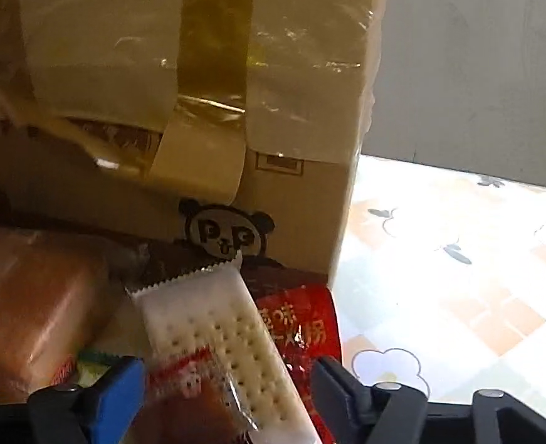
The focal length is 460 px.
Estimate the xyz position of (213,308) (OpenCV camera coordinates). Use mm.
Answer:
(-25, 37, 195)

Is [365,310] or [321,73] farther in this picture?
[365,310]

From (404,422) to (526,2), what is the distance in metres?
1.477

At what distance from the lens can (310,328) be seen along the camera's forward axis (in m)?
0.211

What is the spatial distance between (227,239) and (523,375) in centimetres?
17.3

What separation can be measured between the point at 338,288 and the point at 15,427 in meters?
0.211

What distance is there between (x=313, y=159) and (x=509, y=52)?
1363 millimetres

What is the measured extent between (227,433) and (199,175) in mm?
93

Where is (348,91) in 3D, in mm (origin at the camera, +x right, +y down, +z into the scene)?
(29, -49, 170)

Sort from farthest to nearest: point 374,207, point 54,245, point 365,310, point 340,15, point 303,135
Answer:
point 374,207 > point 365,310 > point 54,245 > point 303,135 > point 340,15

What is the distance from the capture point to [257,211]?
0.208 metres

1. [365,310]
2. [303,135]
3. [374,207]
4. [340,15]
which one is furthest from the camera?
[374,207]

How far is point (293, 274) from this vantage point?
0.222m

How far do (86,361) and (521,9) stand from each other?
1461 mm

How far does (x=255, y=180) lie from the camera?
0.199 m

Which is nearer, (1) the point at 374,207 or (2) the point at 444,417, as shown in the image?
(2) the point at 444,417

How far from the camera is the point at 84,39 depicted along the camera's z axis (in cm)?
17.7

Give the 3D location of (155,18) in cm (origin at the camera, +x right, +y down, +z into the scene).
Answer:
(-4.5, -8.1, 16.7)

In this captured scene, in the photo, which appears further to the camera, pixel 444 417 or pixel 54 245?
pixel 54 245

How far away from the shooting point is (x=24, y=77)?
7.62 inches

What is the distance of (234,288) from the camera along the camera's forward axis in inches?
7.95

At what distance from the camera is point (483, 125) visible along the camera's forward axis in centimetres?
137.7

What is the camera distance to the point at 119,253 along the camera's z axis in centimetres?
22.5
